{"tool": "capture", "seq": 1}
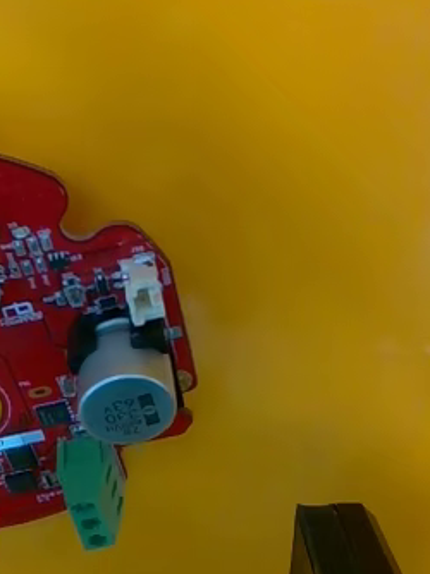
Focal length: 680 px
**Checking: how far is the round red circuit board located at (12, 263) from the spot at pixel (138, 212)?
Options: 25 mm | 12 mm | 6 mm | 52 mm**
25 mm

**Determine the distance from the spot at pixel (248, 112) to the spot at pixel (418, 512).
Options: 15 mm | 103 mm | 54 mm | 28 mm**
103 mm

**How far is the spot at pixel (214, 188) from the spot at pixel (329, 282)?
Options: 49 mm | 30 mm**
30 mm

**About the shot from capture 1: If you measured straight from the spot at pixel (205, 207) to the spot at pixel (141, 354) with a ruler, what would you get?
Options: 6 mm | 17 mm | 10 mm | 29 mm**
29 mm

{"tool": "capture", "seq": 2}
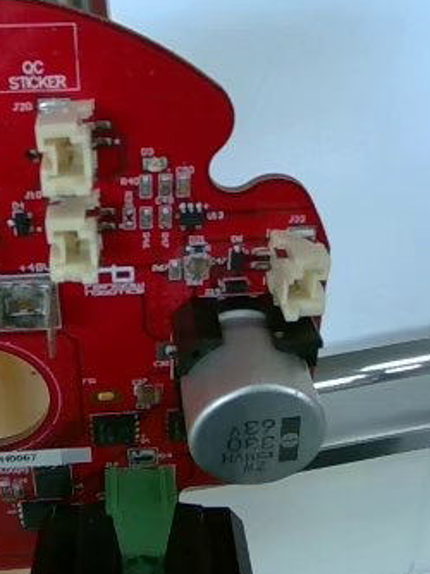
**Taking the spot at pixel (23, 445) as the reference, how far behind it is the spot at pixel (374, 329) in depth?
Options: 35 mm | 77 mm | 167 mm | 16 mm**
167 mm

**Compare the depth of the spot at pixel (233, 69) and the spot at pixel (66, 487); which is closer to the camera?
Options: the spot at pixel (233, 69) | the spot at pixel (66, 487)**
the spot at pixel (66, 487)

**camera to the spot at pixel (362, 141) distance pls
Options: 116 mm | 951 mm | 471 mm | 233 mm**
233 mm

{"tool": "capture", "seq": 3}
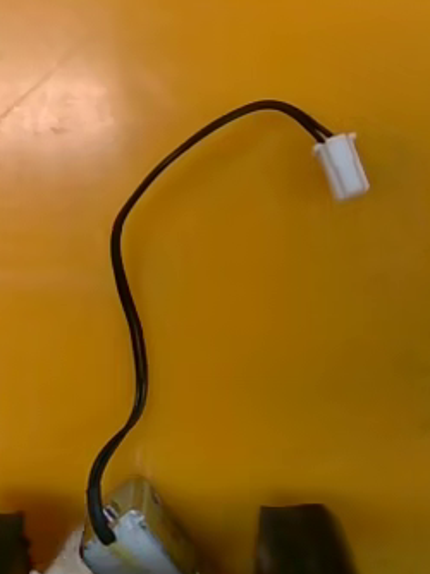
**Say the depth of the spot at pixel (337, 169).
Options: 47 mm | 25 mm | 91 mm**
91 mm

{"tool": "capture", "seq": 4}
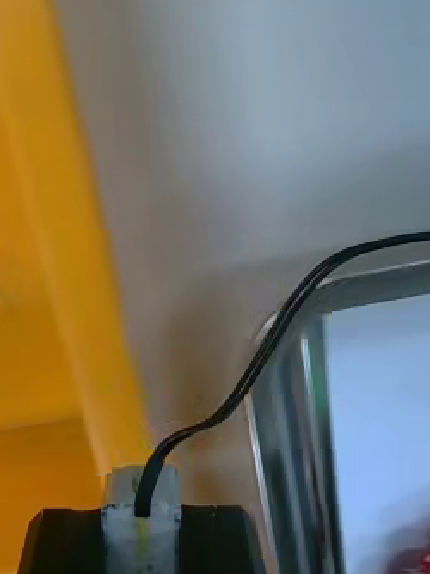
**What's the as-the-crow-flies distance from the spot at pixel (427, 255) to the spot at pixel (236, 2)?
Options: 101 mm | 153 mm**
101 mm

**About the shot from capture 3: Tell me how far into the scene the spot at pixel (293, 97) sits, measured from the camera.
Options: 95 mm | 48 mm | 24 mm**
95 mm

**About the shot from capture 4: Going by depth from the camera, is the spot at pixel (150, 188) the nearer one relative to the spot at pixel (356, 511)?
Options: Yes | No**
Yes

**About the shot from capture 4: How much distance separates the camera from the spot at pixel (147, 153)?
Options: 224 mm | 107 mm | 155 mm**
224 mm

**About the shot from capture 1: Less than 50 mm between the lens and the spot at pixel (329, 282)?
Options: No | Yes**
No

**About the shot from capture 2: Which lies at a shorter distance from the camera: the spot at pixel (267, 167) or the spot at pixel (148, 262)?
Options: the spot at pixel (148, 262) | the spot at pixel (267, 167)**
the spot at pixel (148, 262)

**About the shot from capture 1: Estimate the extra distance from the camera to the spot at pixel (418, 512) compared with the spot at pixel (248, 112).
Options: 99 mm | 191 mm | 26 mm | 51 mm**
51 mm

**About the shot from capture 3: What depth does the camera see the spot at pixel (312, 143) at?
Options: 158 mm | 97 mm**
97 mm

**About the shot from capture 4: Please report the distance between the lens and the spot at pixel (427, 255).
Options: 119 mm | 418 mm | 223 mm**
223 mm

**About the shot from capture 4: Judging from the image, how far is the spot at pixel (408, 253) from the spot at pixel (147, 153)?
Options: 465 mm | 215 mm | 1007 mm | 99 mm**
99 mm

